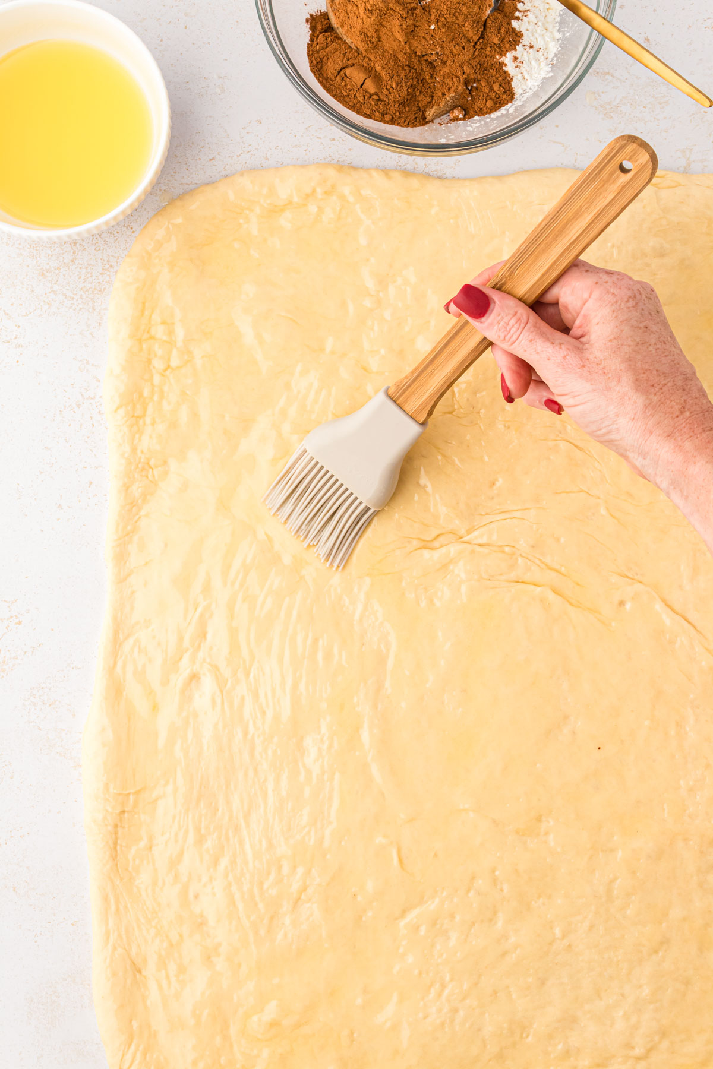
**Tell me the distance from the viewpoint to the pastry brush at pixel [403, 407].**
around 373 millimetres

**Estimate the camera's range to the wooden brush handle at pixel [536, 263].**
around 343 millimetres

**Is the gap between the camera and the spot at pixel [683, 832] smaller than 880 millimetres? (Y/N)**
Y

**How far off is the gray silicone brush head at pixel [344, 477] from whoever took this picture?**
around 384 millimetres

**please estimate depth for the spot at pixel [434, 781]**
around 386 millimetres

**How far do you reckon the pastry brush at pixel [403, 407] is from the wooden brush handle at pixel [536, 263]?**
around 78 millimetres

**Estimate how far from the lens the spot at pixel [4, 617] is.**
around 441 millimetres

